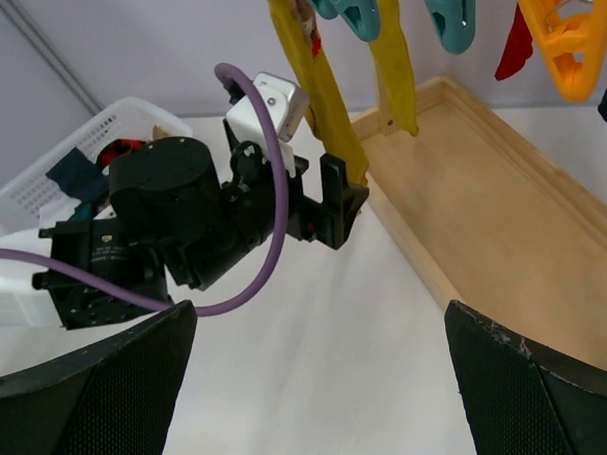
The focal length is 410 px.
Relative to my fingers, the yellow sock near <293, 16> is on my left.
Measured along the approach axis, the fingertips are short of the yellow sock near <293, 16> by 27.9 centimeters.
